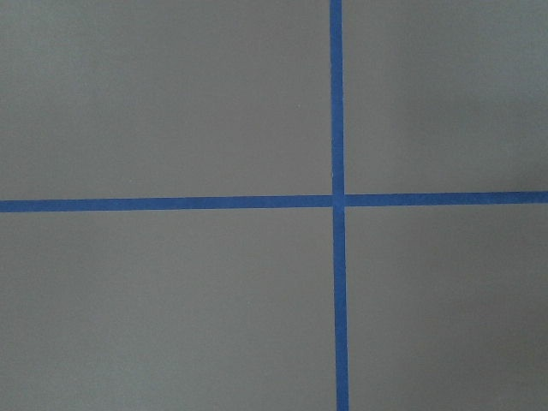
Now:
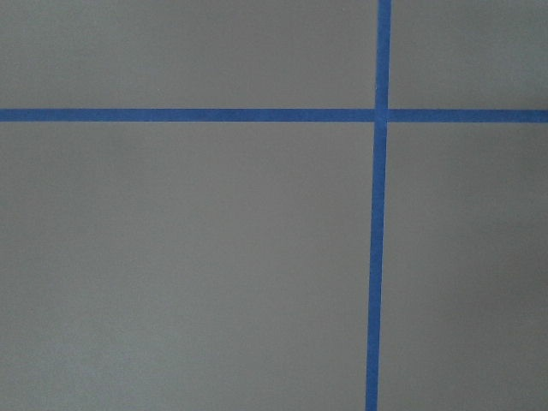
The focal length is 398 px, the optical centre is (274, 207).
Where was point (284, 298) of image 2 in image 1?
[252, 378]
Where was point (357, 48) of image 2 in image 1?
[313, 140]
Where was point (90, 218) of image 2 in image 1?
[66, 302]
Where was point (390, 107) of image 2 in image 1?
[346, 193]
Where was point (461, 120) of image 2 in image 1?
[413, 203]
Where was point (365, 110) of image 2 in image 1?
[323, 196]
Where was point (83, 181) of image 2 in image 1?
[61, 266]
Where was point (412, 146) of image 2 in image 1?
[369, 229]
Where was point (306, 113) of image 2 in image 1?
[269, 200]
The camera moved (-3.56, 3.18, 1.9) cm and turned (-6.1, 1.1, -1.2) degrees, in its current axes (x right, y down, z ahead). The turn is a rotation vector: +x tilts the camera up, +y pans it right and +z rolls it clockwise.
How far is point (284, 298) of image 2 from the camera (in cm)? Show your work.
Same point in image 1: (252, 378)
Lens distortion: small
Without the rotation = (252, 378) rotated by (6.1, -1.1, 1.2) degrees = (242, 329)
Shift in x = 242 - 284 = -42 px
Pixels from centre = 242 - 274 = -32 px
Depth = (focal length * move right - pixels from centre * move ahead) / shift = (398 * (-3.56) - (-32) * 1.9) / (-42) = (-1416.88 - (-60.8)) / (-42) = -1356.08 / (-42) = 32.3 cm
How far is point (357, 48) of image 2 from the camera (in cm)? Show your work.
Same point in image 1: (313, 140)
Lens distortion: small
Without the rotation = (313, 140) rotated by (6.1, -1.1, 1.2) degrees = (308, 96)
Shift in x = 308 - 357 = -49 px
Pixels from centre = 308 - 274 = 34 px
Depth = (focal length * move right - pixels from centre * move ahead) / shift = (398 * (-3.56) - 34 * 1.9) / (-49) = (-1416.88 - 64.6) / (-49) = -1481.48 / (-49) = 30.2 cm
